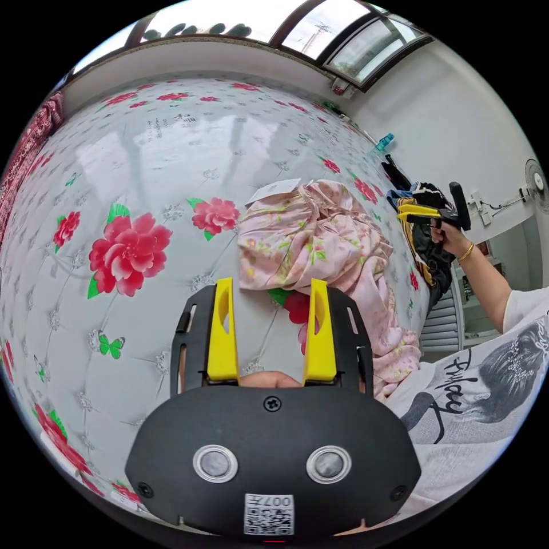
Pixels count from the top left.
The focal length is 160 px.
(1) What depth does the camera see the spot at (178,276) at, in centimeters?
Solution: It's 21.3cm away.
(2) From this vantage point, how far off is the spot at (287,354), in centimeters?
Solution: Somewhere near 24.2cm.
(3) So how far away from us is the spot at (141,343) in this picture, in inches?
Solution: Its depth is about 6.5in.
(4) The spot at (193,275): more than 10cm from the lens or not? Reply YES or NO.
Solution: YES
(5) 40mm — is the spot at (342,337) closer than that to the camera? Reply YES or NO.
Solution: NO
